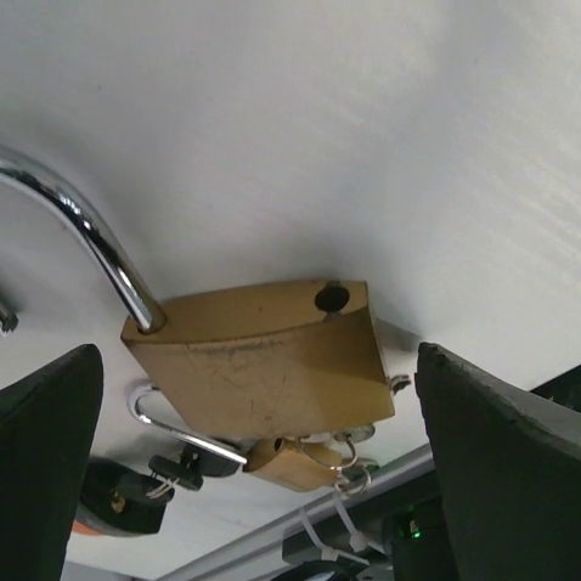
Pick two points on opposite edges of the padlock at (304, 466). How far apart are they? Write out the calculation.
Actual span ≈ 3.4 cm
Opposite edges: (252, 449), (336, 477)
Span in pixels = √((336 - 252)² + (477 - 449)²) = 89 px
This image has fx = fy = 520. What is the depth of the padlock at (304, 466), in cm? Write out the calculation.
Depth = focal length · actual span / span in pixels = 520 · 3.4 / 89 = 19.9 cm
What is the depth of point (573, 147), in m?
0.103
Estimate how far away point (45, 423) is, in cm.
10.8
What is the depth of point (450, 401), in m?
0.121
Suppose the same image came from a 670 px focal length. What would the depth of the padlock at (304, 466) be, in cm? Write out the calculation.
Depth = focal length · actual span / span in pixels = 670 · 3.4 / 89 = 25.6 cm
